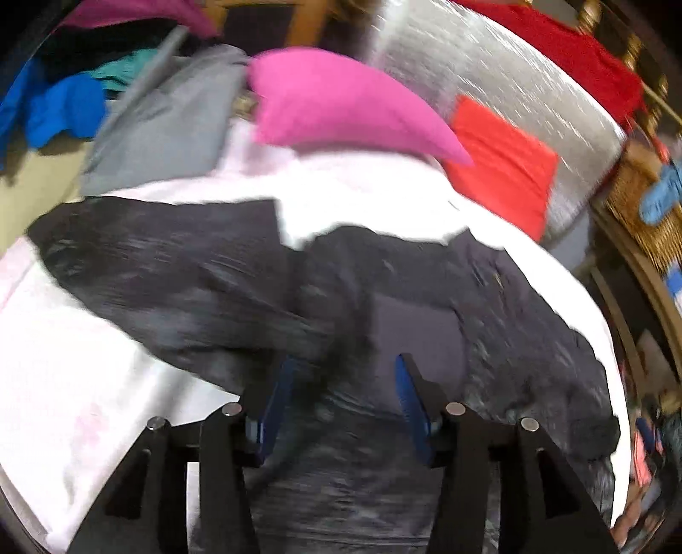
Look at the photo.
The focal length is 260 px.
**Question:** Estimate the camera's range to the surface at (x=150, y=402). No need to be exact. Tell me briefly.
**Answer:** About 0.14 meters from the camera.

**Question:** Distance, the surface at (x=150, y=402) to the surface at (x=564, y=329)? No need to be exact. Tell me briefly.
**Answer:** They're about 0.54 meters apart.

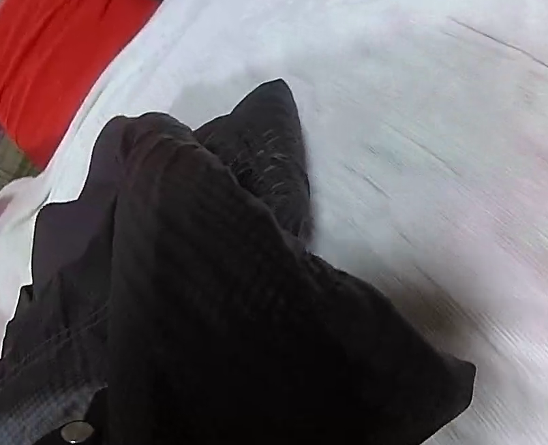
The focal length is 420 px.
**Question:** Estimate the camera's range to the surface at (x=474, y=251). No need to be exact. Tell me briefly.
**Answer:** About 0.15 meters from the camera.

**Question:** Distance, the surface at (x=474, y=251) to the surface at (x=443, y=379)? No need to be exact. Tell me briefly.
**Answer:** They're about 0.07 meters apart.

